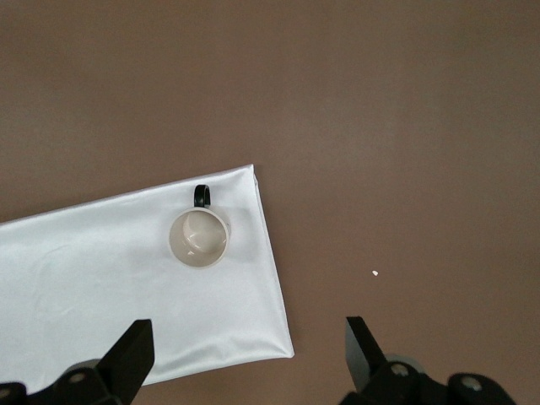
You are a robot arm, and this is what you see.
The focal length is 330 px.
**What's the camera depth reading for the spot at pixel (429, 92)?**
21.9 inches

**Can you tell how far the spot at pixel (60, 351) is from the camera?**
23.1 inches

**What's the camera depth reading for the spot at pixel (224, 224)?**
21.0 inches

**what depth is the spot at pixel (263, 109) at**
22.0 inches

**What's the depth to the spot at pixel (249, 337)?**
22.9 inches

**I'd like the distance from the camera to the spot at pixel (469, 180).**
22.4 inches

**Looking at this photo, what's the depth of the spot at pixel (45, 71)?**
21.7 inches

